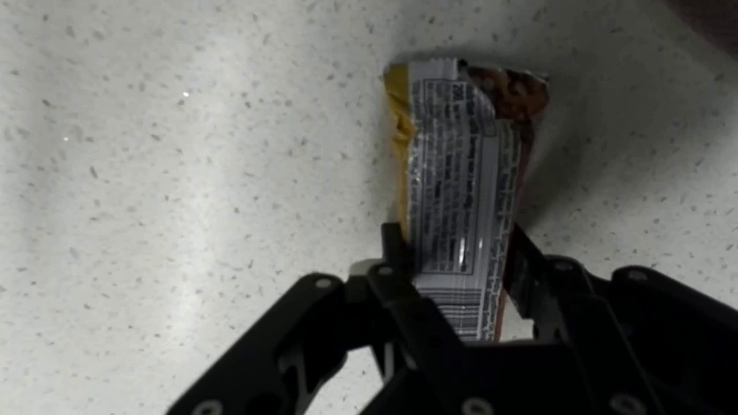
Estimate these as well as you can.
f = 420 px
estimated depth of the spot at pixel column 287, row 83 (centimetres)	15.0
the spot at pixel column 473, row 72 compared to the spot at pixel column 172, row 222, nearer	spot at pixel column 473, row 72
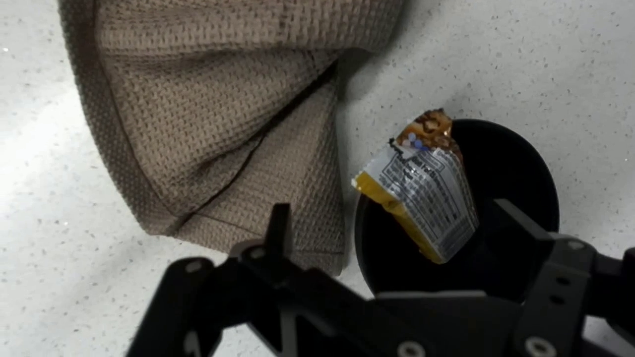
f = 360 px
estimated depth of the spot at pixel column 93, row 188 (centimetres)	21.8
the spot at pixel column 367, row 91 compared to the black bowl seen at column 521, row 153, nearer	black bowl seen at column 521, row 153
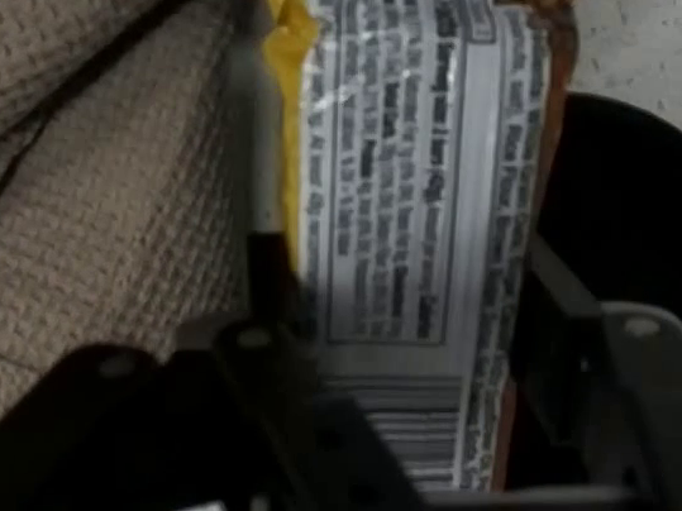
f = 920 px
estimated depth of the yellow-orange packet seen at column 406, row 176 (centimetres)	13.7
the spot at pixel column 358, row 85 compared to the spot at pixel column 676, row 132, nearer	spot at pixel column 358, row 85
